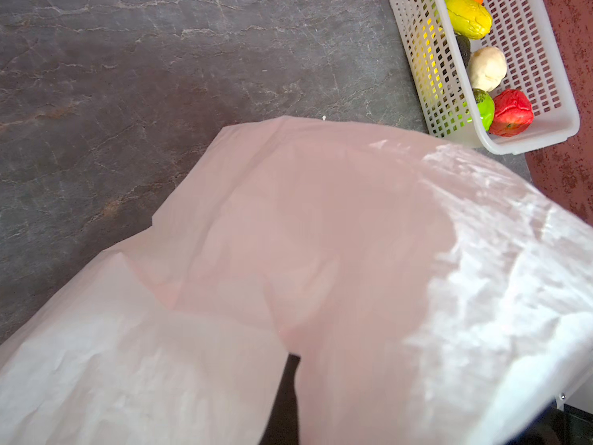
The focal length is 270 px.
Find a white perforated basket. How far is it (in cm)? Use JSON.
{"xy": [521, 34], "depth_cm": 48.6}
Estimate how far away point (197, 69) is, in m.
0.323
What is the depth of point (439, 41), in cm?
37.6
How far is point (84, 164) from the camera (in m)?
0.264
